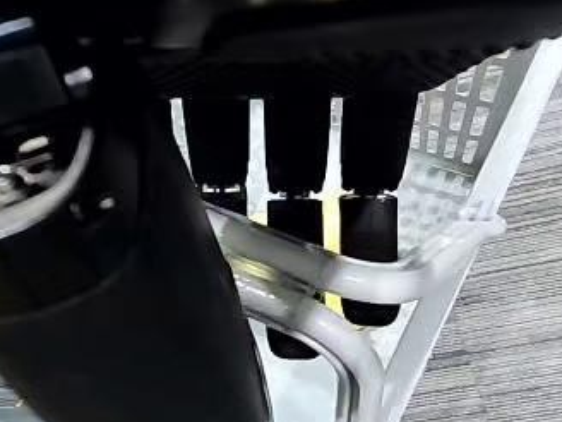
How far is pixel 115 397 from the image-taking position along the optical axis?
7.6cm

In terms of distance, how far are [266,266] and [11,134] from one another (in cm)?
5.4

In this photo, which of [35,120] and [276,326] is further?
[276,326]

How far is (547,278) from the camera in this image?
61.4cm

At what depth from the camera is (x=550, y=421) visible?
54.6 cm

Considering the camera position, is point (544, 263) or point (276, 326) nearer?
point (276, 326)

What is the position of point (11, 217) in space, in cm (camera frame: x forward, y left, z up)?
(5.5, 2.9, -0.1)

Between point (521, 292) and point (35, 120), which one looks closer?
point (35, 120)

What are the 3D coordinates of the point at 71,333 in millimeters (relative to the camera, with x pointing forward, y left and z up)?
(65, 27, -16)

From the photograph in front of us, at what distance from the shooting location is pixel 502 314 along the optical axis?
0.602m

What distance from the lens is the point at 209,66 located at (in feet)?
0.208

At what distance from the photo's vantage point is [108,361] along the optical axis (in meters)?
0.070

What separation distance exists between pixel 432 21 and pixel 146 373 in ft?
0.194

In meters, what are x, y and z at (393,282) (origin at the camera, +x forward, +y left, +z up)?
(0.103, -0.022, -0.014)

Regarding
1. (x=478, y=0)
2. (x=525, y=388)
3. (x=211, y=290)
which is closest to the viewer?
(x=478, y=0)

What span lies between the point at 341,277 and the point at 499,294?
0.573 m

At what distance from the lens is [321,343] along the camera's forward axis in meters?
0.110

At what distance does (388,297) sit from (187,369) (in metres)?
0.045

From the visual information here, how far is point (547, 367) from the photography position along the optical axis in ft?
1.869

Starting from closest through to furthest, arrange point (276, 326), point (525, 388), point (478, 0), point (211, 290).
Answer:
point (478, 0) < point (211, 290) < point (276, 326) < point (525, 388)

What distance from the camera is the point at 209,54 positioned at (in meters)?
0.059

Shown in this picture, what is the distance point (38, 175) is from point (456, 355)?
1.972ft
